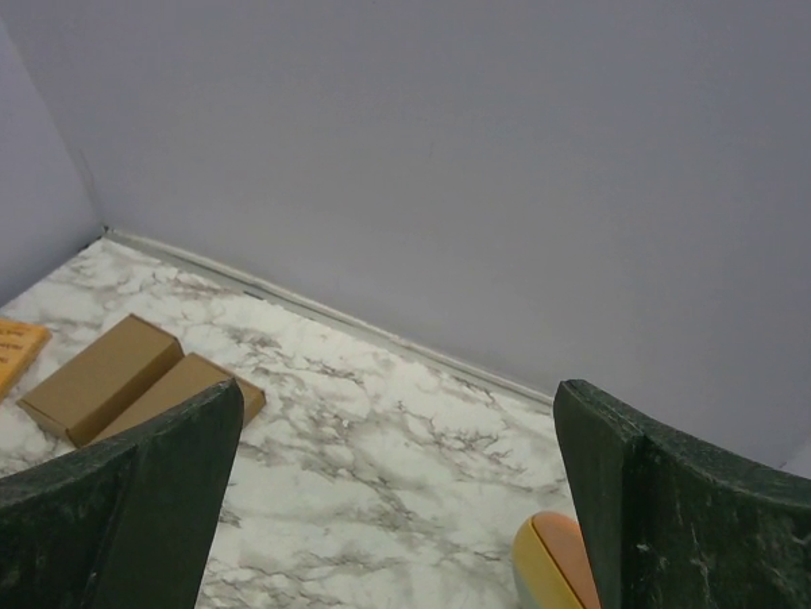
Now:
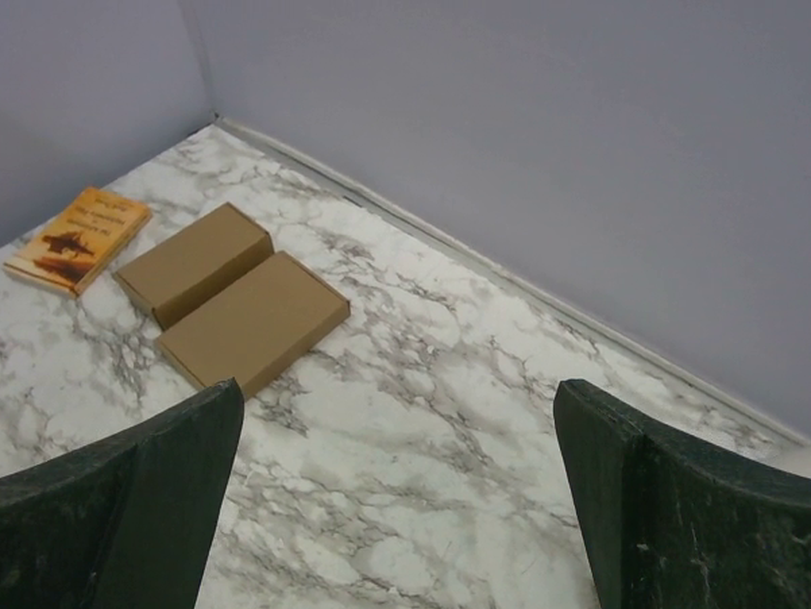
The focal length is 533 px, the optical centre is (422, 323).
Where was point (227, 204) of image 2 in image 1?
[130, 315]
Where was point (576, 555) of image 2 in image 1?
[502, 585]
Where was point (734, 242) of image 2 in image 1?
[580, 294]
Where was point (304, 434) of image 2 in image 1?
[237, 524]
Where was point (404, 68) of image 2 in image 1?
[286, 178]
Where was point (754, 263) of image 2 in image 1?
[599, 309]
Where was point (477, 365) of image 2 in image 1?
[389, 430]
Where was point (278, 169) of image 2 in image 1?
[177, 274]
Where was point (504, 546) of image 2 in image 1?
[438, 591]
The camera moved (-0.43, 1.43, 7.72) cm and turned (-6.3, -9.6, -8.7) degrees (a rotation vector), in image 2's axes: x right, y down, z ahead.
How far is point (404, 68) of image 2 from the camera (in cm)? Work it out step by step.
Same point in image 1: (286, 178)
Lens distortion: small
With the camera's turn undone = (286, 178) rotated by (6.3, 9.6, 8.7) degrees = (402, 105)
Parallax in y = 105 - 68 = 37 px
Pixels from centre = 105 - 323 = -218 px
Depth = (focal length * move down - pixels from centre * move ahead) / parallax = (533 * 1.43 - (-218) * 7.72) / 37 = (762.19 - (-1682.96)) / 37 = 2445.15 / 37 = 66.1 cm
